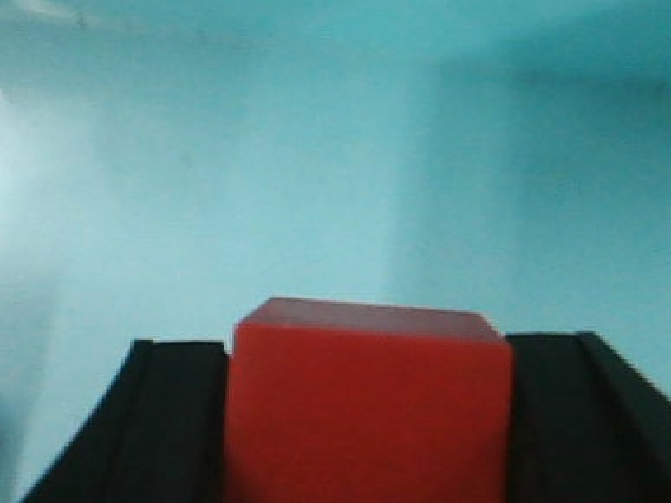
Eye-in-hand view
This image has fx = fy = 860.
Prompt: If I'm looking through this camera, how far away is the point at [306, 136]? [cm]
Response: 22.9 cm

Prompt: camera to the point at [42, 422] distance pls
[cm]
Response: 22.0 cm

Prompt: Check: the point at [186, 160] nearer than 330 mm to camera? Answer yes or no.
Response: yes

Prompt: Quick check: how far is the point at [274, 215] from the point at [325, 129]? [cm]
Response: 2.7 cm

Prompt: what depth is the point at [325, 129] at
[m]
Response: 0.229 m

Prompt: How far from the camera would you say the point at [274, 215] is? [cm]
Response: 22.7 cm

